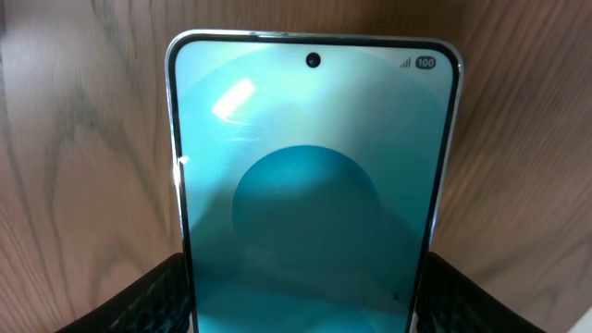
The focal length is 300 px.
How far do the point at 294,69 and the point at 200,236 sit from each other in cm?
5.2

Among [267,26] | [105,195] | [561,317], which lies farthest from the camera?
[561,317]

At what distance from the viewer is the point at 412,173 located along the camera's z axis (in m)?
0.077

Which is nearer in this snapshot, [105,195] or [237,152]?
[237,152]

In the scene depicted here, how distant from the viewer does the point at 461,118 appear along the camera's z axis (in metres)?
0.215

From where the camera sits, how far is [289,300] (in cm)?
9.0

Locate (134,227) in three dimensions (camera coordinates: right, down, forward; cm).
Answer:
(-12.0, 4.4, 21.8)

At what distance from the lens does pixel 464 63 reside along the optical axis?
0.635ft

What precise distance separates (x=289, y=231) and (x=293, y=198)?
1.0cm

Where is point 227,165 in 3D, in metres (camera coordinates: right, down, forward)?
(-0.018, 0.000, 0.078)

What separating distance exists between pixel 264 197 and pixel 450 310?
5.4 cm

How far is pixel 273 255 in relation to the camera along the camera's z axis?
0.281ft

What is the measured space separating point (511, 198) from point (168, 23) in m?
0.301

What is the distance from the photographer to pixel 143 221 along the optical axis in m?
0.217

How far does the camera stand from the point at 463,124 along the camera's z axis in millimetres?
219

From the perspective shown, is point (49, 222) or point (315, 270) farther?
point (49, 222)

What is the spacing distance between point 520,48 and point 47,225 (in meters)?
0.341

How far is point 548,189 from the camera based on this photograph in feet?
0.887

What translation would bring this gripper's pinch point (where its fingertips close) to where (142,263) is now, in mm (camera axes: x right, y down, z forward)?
(-123, 43, 143)

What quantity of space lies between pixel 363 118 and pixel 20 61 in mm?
183

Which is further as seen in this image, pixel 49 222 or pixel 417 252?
pixel 49 222

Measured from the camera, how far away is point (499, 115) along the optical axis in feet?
0.720

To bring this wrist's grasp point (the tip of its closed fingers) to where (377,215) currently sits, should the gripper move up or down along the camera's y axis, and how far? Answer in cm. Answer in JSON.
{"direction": "up", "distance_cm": 2.0}

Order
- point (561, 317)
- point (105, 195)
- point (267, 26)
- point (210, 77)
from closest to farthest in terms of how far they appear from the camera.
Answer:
point (210, 77) < point (267, 26) < point (105, 195) < point (561, 317)

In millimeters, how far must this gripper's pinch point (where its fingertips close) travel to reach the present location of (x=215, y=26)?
134

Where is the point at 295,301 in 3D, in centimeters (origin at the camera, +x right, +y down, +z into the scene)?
(-0.1, 4.0, 9.0)

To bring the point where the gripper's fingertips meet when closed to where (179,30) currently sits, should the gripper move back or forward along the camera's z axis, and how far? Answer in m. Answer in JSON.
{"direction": "forward", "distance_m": 0.062}
